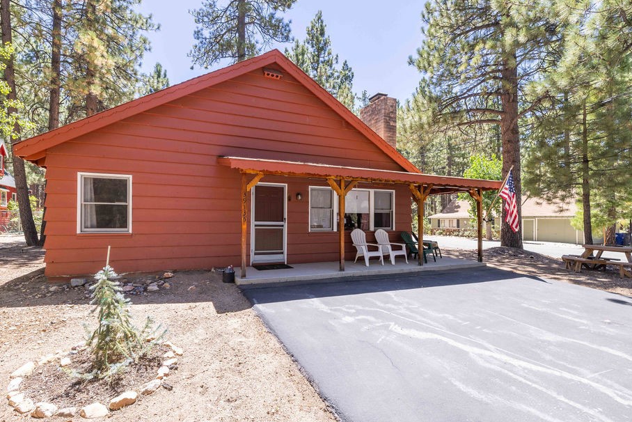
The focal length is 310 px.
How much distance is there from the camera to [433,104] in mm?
11423

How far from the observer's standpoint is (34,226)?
10.2 meters

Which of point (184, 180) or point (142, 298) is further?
point (184, 180)

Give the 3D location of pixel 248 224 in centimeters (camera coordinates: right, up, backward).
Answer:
(-151, -30, -679)

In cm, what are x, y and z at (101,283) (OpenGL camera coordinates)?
(-184, -62, -255)

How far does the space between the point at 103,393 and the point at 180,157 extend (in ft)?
15.8

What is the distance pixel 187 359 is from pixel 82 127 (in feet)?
15.7

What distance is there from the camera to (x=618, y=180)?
9058 millimetres

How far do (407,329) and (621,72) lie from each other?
335 inches

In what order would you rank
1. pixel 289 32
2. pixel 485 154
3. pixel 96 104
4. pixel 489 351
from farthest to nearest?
pixel 485 154
pixel 289 32
pixel 96 104
pixel 489 351

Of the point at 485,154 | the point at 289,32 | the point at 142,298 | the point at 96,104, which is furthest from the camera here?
the point at 485,154

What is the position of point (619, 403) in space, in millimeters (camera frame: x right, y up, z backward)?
(2243, -1427, -2400)

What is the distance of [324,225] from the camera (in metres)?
7.83

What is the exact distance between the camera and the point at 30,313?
3.87 m

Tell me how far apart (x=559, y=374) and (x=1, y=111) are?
319 inches

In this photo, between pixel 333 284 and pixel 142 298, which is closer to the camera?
pixel 142 298

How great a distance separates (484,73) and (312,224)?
26.7 ft

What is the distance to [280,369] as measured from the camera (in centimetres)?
277

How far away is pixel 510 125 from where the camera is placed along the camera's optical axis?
35.1 feet

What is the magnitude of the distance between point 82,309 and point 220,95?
4.82 meters

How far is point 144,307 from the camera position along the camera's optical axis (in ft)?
13.8

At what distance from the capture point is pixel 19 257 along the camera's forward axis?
25.3 feet

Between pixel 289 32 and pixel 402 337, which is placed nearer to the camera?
pixel 402 337
